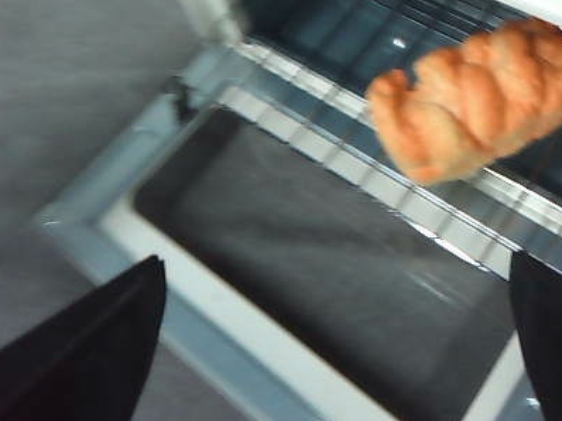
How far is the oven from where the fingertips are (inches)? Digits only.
10.2

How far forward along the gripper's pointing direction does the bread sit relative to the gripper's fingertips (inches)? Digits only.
6.7

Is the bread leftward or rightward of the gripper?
right

